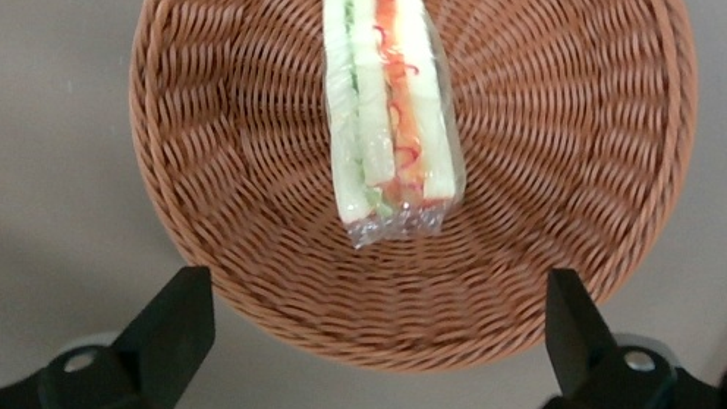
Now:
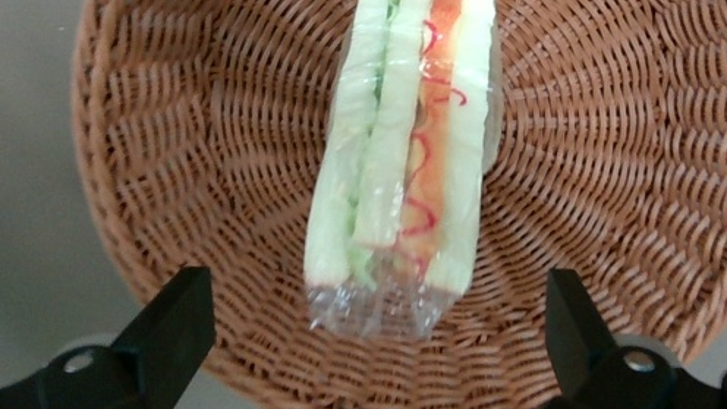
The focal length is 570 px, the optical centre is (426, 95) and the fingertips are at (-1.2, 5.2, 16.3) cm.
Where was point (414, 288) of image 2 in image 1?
[418, 203]
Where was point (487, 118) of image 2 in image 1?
[437, 77]
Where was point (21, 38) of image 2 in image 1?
[83, 146]
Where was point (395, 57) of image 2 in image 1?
[359, 58]
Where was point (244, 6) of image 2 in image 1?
[244, 65]
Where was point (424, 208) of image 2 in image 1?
[408, 149]
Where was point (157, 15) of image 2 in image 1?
[183, 91]
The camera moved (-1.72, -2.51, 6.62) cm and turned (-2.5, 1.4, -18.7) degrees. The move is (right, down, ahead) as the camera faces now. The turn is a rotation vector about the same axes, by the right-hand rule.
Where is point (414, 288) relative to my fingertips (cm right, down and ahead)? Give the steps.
Match in image 1: (418, 203)
Lens distortion: small
With the camera's turn undone = (418, 203) rotated by (2.5, -1.4, 18.7) degrees = (374, 168)
Parallax in y = 168 − 288 = -120 px
Pixels from centre = 168 − 95 = 73 px
Depth = (focal length × move down − pixels from centre × move ahead) / parallax = (570 × (-2.51) − 73 × 6.62) / (-120) = (-1430.7 − 483.26) / (-120) = -1913.96 / (-120) = 15.9 cm
Right of the camera = (x − centre x) × depth / focal length = (414 − 426) × 15.9 / 570 = -0.3 cm
Down from the camera = (y − centre y) × depth / focal length = (288 − 95) × 15.9 / 570 = 5.4 cm
Offset = (right, down, depth) − fingertips = (-0.3, 5.4, 15.9) − (-1.2, 5.2, 16.3) = (0.9, 0.2, -0.4) cm
Between the fingers? yes
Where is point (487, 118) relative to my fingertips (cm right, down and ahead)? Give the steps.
Match in image 1: (437, 77)
Lens distortion: small
With the camera's turn undone = (437, 77) rotated by (2.5, -1.4, 18.7) degrees = (433, 55)
Parallax in y = 55 − 118 = -63 px
Pixels from centre = 55 − 95 = -40 px
Depth = (focal length × move down − pixels from centre × move ahead) / parallax = (570 × (-2.51) − (-40) × 6.62) / (-63) = (-1430.7 − (-264.8)) / (-63) = -1165.9 / (-63) = 18.5 cm
Right of the camera = (x − centre x) × depth / focal length = (487 − 426) × 18.5 / 570 = 2.0 cm
Down from the camera = (y − centre y) × depth / focal length = (118 − 95) × 18.5 / 570 = 0.7 cm
Offset = (right, down, depth) − fingertips = (2.0, 0.7, 18.5) − (-1.2, 5.2, 16.3) = (3.2, -4.5, 2.2) cm
Between the fingers? no
